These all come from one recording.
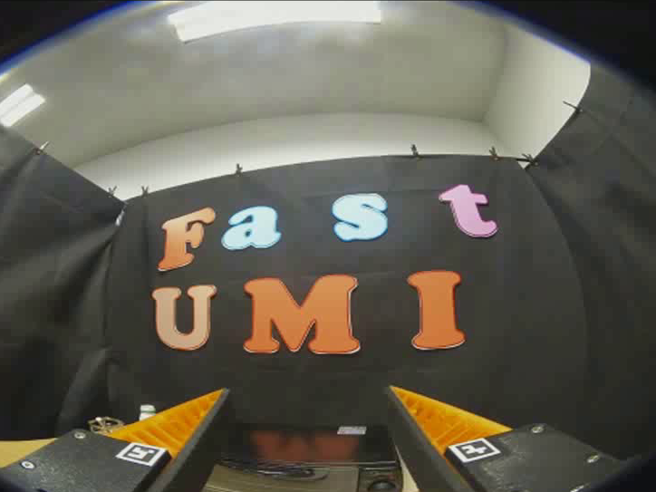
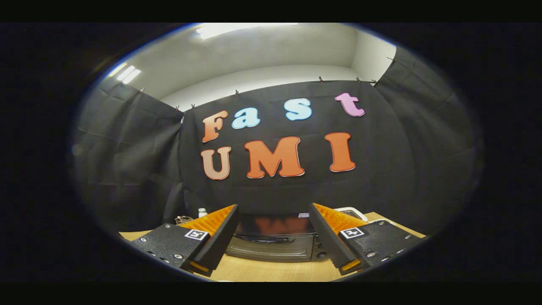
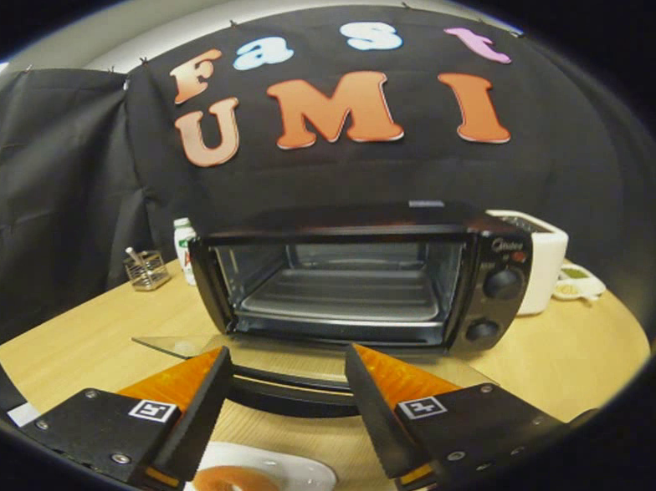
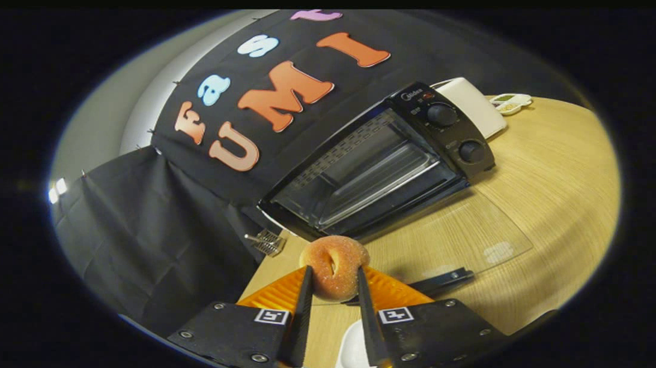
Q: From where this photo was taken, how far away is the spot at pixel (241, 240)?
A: 123.2 cm
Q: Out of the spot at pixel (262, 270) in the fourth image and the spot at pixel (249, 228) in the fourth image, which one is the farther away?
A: the spot at pixel (249, 228) in the fourth image
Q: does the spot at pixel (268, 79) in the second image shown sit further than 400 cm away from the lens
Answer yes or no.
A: no
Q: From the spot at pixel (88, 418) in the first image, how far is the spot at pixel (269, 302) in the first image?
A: 109.6 cm
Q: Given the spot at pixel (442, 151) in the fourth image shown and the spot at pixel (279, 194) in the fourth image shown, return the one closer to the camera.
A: the spot at pixel (442, 151) in the fourth image shown
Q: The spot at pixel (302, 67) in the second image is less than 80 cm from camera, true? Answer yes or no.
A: no
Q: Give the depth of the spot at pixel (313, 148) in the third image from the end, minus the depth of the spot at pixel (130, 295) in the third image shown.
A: 34.4 cm
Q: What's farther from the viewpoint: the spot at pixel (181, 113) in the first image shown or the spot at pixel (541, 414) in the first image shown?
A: the spot at pixel (181, 113) in the first image shown
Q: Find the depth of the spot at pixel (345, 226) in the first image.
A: 109.9 cm
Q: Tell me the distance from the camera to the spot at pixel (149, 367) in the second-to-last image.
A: 29.0 cm
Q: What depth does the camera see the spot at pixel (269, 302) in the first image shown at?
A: 101.7 cm
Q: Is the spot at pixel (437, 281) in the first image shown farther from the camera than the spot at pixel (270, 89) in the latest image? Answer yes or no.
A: yes
